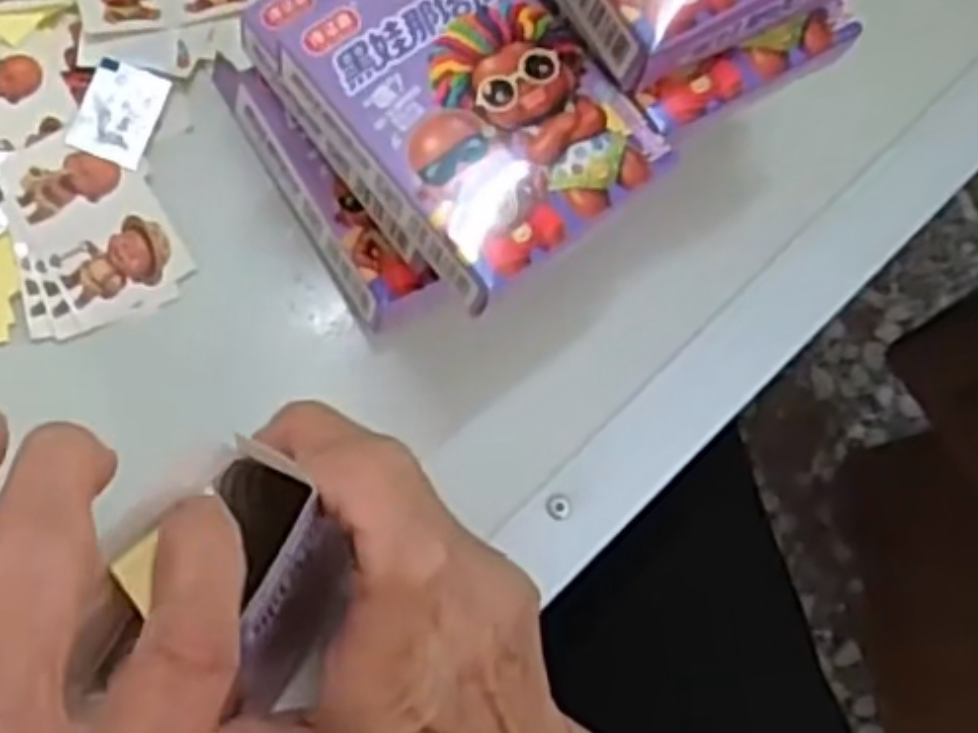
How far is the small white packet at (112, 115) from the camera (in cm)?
36.9
